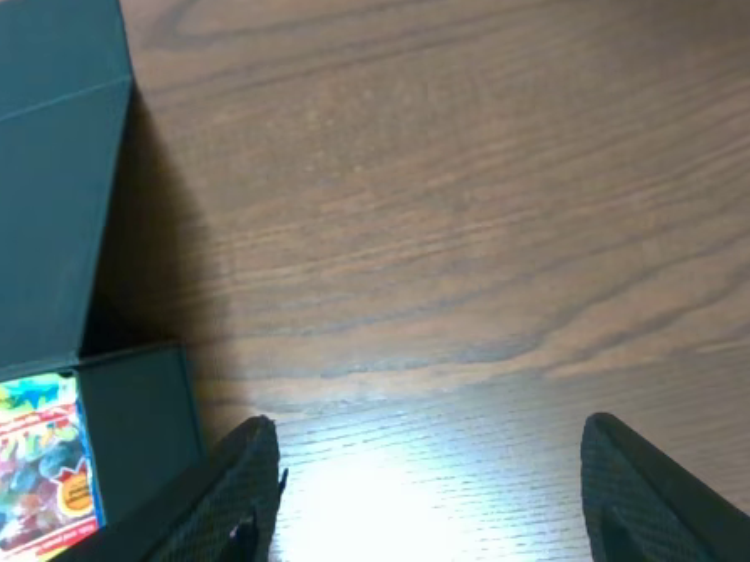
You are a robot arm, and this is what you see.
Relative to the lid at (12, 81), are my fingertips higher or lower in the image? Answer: Lower.
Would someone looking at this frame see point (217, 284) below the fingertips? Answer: No.
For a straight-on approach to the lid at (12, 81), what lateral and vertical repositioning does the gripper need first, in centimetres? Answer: 27.0 cm to the left / 3.0 cm up.
